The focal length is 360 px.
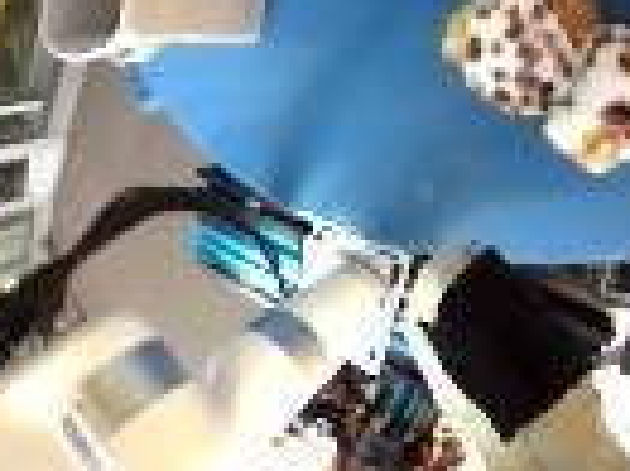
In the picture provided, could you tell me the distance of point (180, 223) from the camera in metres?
1.941

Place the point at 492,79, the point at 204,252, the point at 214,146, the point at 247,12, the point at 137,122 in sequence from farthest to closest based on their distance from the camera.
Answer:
the point at 137,122, the point at 204,252, the point at 214,146, the point at 247,12, the point at 492,79

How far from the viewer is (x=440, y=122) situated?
29.4 cm

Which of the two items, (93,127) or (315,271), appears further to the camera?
(93,127)

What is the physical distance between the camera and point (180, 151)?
5.779 feet

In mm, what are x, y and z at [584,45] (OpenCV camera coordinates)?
(152, -107, 162)

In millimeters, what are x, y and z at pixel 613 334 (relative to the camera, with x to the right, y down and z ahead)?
(298, 99, 296)

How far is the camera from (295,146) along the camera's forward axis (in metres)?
0.390

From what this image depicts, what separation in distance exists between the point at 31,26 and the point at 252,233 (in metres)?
2.607

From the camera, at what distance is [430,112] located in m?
0.296

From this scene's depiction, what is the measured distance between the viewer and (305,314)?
366 millimetres

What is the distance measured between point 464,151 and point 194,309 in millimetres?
2123

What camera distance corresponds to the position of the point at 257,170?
436 mm

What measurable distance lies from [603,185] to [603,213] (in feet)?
0.076

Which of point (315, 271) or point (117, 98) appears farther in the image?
point (117, 98)

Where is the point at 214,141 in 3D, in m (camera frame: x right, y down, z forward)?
(-0.132, -0.122, 0.462)

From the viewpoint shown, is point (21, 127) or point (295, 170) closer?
point (295, 170)

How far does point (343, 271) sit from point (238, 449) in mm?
225

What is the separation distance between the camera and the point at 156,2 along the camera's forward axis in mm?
260

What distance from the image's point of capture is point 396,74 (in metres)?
0.301

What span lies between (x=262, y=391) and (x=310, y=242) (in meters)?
0.214

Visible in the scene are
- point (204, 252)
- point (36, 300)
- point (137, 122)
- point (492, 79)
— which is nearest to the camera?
point (492, 79)

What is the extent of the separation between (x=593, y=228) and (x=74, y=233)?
3777 millimetres
